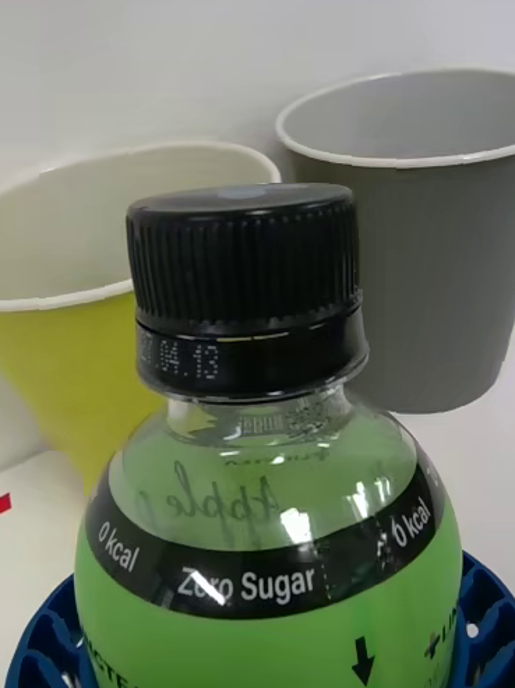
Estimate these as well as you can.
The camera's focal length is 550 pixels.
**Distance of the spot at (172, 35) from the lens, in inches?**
15.4 inches.

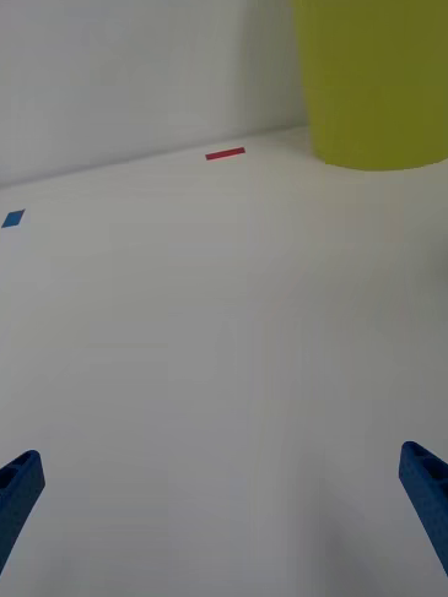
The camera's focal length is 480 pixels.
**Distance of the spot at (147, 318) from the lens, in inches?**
13.4 inches.

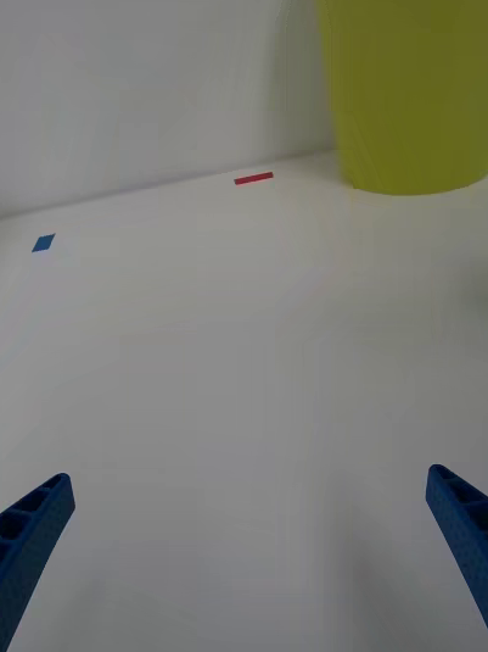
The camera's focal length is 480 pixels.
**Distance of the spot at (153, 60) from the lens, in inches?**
20.7 inches.

